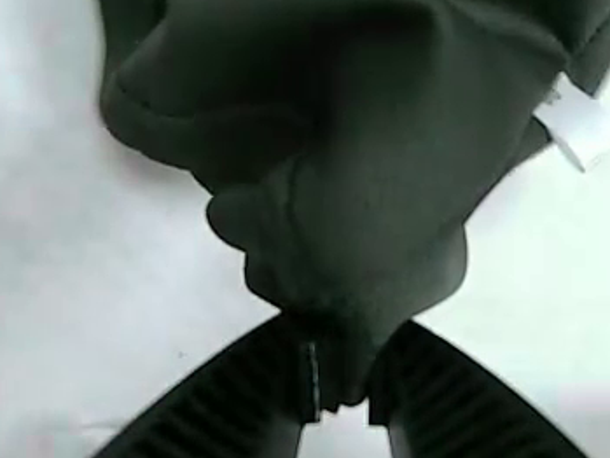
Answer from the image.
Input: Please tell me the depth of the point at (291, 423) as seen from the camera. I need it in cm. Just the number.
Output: 11.6
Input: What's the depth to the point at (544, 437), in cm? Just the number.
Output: 9.6
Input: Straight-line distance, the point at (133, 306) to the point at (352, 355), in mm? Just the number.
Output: 83
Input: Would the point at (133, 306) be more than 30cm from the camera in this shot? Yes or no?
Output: No.
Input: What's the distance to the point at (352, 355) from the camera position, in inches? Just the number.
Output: 5.1
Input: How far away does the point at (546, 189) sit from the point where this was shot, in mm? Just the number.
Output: 181
